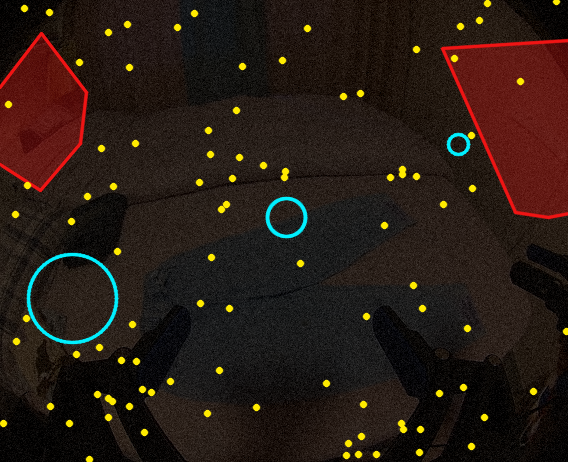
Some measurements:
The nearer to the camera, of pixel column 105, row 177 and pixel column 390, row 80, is pixel column 105, row 177.
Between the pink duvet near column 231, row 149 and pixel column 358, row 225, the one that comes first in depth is pixel column 358, row 225.
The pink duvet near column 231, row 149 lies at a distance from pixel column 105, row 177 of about 48.1 centimeters.
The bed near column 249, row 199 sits 55.8 centimeters from the camera.
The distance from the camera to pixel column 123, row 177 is 54.7 centimeters.
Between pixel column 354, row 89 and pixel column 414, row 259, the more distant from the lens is pixel column 354, row 89.
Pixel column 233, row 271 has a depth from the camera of 40.7 centimeters.
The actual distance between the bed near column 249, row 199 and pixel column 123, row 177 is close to 42.7 centimeters.
